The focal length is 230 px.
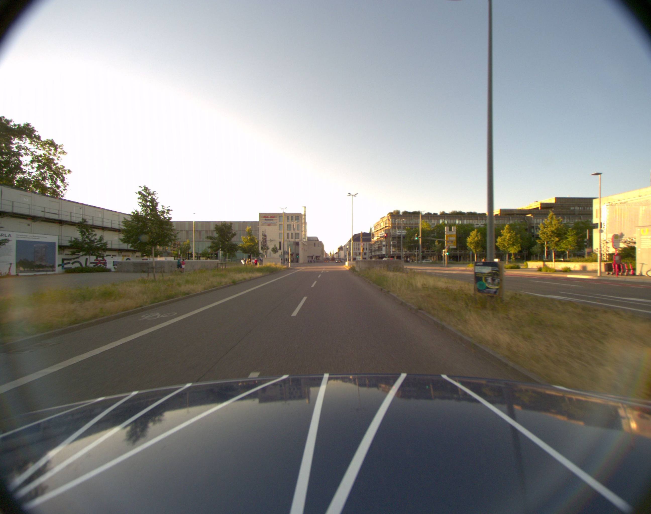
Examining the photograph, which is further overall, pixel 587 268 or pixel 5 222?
pixel 587 268

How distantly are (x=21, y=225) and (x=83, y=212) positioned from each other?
6.32m

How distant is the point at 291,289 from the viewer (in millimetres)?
12131

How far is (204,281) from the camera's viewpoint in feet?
42.5

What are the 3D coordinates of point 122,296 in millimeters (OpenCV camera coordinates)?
(-7854, 1430, 8774)

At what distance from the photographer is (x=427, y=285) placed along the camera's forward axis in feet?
32.3

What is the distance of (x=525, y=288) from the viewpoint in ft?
37.2

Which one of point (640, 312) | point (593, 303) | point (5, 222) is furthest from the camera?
point (5, 222)

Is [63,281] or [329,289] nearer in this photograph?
[329,289]

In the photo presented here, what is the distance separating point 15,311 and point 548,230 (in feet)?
128

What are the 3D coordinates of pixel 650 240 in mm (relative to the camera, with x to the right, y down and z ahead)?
(26657, -1570, 18838)

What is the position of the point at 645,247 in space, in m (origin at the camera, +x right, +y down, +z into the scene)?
(26.77, -0.99, 19.22)

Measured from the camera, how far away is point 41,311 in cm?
599

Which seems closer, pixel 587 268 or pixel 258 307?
pixel 258 307

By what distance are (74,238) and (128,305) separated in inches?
1144

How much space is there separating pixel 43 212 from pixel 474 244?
2306 inches

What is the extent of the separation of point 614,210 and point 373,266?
3485 centimetres

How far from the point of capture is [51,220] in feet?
82.4

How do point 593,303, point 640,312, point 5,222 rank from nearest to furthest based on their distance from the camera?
point 640,312 < point 593,303 < point 5,222

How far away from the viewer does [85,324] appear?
5823mm

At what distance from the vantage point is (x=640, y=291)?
11204 mm

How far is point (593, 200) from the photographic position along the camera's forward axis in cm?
4638

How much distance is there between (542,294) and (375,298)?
7.18 metres
